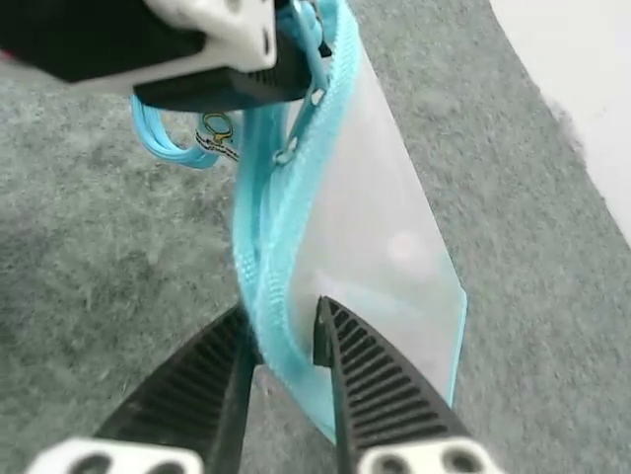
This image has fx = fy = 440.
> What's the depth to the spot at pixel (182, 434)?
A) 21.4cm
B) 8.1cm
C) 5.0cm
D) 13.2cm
B
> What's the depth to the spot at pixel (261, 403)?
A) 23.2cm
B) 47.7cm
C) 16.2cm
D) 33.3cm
A
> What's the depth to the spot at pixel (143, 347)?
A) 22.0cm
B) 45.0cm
A
